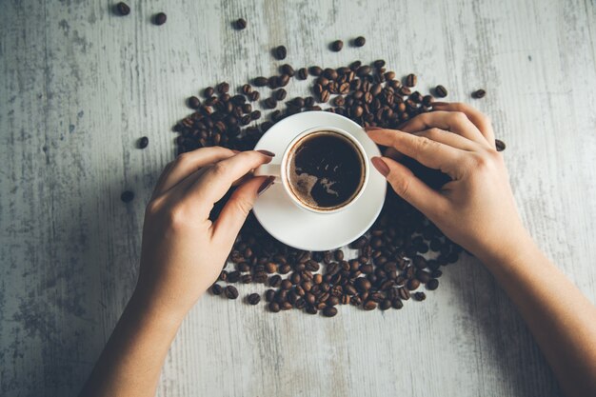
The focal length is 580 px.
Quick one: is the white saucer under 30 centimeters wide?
yes

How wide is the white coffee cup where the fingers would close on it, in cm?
7

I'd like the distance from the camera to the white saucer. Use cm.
55

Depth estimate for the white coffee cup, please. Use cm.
51

